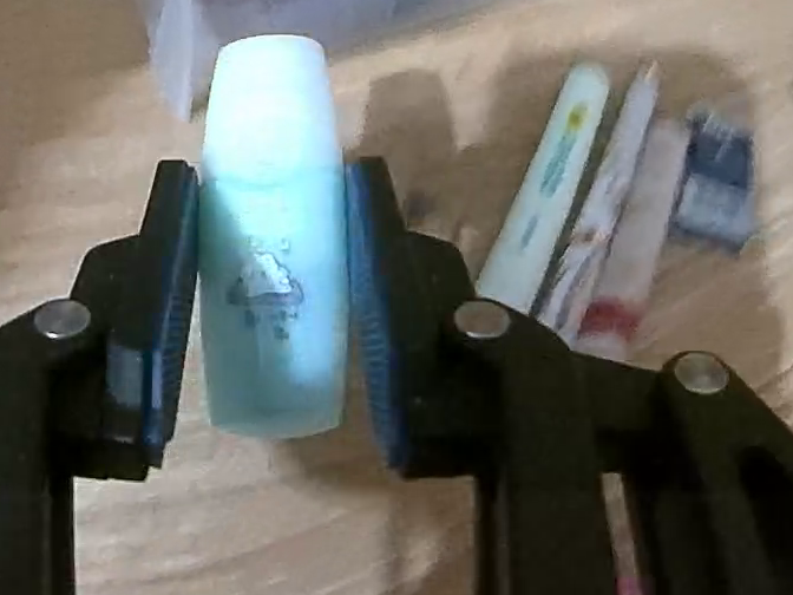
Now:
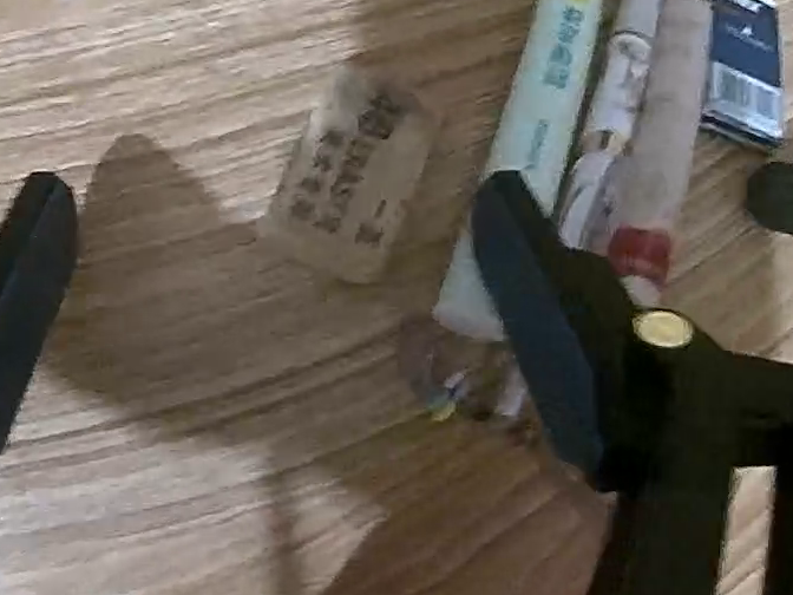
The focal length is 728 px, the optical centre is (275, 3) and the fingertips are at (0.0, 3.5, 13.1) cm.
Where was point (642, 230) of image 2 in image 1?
[615, 302]
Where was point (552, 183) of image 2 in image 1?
[540, 266]
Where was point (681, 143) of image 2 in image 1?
[652, 238]
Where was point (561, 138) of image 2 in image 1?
[550, 231]
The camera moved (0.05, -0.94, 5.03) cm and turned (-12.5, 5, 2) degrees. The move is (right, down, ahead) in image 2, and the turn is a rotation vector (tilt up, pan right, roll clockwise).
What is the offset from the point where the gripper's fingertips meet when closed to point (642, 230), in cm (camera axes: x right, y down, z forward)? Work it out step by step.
In image 1: (615, 302)
Lens distortion: too large to triangulate
Depth by eye: about 12.6 cm
Right of the camera: about 7.3 cm
Down from the camera: about 4.5 cm
From the fingertips = (right, down, depth) - fingertips = (7.3, 4.5, 12.6) - (0.0, 3.5, 13.1) = (7.3, 1.0, -0.5) cm
Between the fingers? no
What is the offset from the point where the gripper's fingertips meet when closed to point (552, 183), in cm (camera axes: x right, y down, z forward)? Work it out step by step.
In image 1: (540, 266)
Lens distortion: too large to triangulate
Depth by eye: about 13.2 cm
Right of the camera: about 5.4 cm
Down from the camera: about 3.5 cm
From the fingertips = (right, down, depth) - fingertips = (5.4, 3.5, 13.2) - (0.0, 3.5, 13.1) = (5.4, 0.0, 0.1) cm
Between the fingers? no
